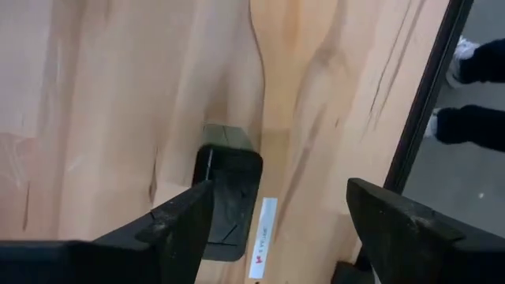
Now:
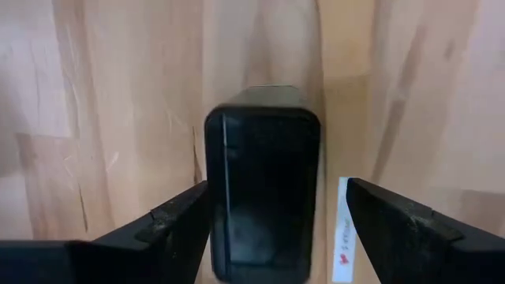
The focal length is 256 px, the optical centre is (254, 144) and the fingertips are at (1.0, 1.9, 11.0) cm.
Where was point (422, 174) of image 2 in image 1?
[317, 199]
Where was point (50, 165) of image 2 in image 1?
[3, 160]
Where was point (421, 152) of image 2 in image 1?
[318, 183]
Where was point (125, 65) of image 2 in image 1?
[108, 87]
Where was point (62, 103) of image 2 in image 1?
[34, 107]
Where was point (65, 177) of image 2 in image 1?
[14, 174]
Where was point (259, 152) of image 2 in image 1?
[229, 174]
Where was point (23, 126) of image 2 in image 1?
out of view
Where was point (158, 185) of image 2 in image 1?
[115, 190]
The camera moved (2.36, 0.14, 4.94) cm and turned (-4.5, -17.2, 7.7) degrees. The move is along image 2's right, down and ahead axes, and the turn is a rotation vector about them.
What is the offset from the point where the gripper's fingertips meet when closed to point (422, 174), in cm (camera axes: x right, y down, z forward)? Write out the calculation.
In image 1: (317, 199)
Lens distortion: small, but there's too little parallax to triangulate reliably
Estimated depth ~ 14.9 cm
Right of the camera = (x - centre x) * depth / focal length = (422 - 254) * 14.9 / 256 = 9.8 cm
Down from the camera = (y - centre y) * depth / focal length = (174 - 144) * 14.9 / 256 = 1.7 cm
Offset = (right, down, depth) - fingertips = (9.8, 1.7, 14.9) - (1.0, 1.9, 11.0) = (8.8, -0.2, 3.9) cm
If I closed now, would that point be between the fingertips? no
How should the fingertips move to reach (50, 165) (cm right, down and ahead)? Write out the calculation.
In image 1: (3, 160)
Lens distortion: small
With the camera's turn undone = (3, 160) rotated by (4.5, 17.2, -7.7) degrees = (125, 161)
Parallax in x = 125 - 50 = 75 px
Pixels from centre = 125 - 254 = -129 px
Depth = (focal length * move right - pixels from centre * move ahead) / parallax = (256 * 2.36 - (-129) * 4.94) / 75 = (604.16 - (-637.26)) / 75 = 1241.42 / 75 = 16.6 cm
Right of the camera ~ -13.4 cm
Down from the camera ~ 1.4 cm
Offset = (right, down, depth) - fingertips = (-13.4, 1.4, 16.6) - (1.0, 1.9, 11.0) = (-14.4, -0.5, 5.6) cm
If I closed now, would that point be between the fingertips? no
